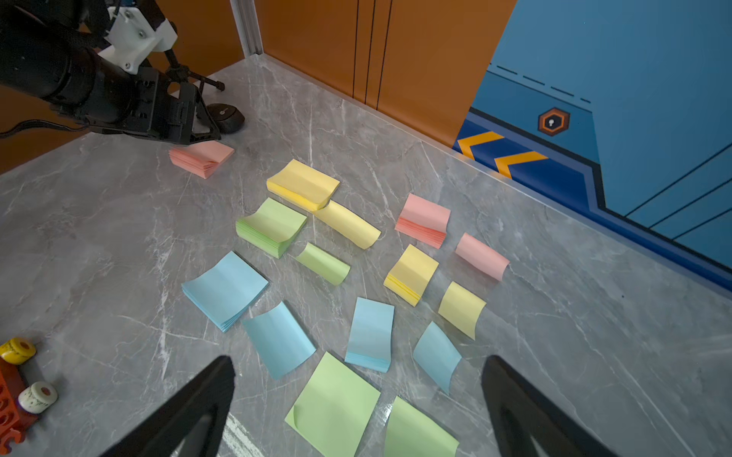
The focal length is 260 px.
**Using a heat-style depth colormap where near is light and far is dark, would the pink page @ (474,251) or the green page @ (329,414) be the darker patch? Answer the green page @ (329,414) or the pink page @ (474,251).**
The pink page

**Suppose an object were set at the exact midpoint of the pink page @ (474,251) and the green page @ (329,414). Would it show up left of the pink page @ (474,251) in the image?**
Yes

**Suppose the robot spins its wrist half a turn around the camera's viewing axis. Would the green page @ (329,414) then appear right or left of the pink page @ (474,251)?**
Right

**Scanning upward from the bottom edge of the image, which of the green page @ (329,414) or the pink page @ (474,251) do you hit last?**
The pink page

